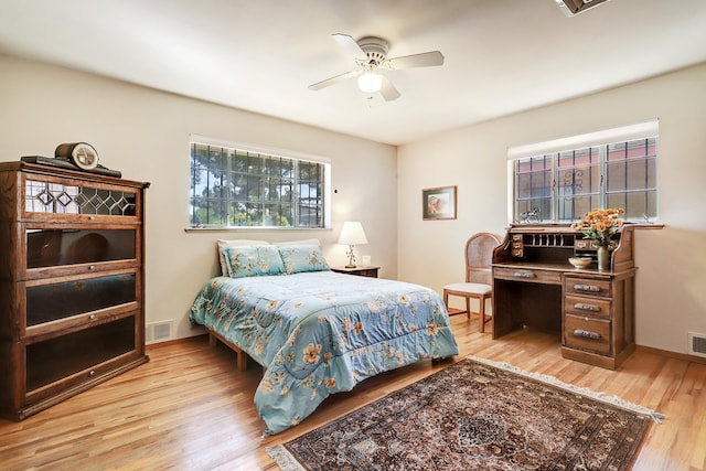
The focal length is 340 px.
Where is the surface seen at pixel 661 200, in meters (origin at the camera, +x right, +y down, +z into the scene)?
(2.76, -0.32, 3.03)

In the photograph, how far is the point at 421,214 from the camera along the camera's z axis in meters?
5.07

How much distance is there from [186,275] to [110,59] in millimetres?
1972

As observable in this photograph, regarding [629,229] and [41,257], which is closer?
[41,257]

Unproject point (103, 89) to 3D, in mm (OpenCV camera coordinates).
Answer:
(-2215, -1291, 3000)

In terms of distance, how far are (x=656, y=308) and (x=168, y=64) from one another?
4718 mm

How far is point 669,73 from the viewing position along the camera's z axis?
9.67 feet

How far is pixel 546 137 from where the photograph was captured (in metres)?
3.73

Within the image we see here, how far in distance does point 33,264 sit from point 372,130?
3738 mm

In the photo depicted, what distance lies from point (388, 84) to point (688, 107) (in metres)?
2.60

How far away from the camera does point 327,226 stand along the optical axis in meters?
4.60

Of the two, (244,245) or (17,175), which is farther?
(244,245)

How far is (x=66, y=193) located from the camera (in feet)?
7.68

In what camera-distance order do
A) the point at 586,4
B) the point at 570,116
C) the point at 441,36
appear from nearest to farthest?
the point at 586,4
the point at 441,36
the point at 570,116

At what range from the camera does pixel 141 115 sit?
3.19 metres

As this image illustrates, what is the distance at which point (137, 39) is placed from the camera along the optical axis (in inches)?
94.3

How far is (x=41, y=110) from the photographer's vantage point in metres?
2.73

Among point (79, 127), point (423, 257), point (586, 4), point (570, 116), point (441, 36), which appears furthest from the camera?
point (423, 257)

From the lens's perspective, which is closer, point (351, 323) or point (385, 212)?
point (351, 323)

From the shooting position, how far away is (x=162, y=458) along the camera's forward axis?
165 centimetres

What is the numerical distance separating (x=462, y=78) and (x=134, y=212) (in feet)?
10.0

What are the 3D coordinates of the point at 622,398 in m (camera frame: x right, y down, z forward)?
(1.77, 1.07, 2.23)

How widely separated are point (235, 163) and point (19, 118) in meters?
1.76
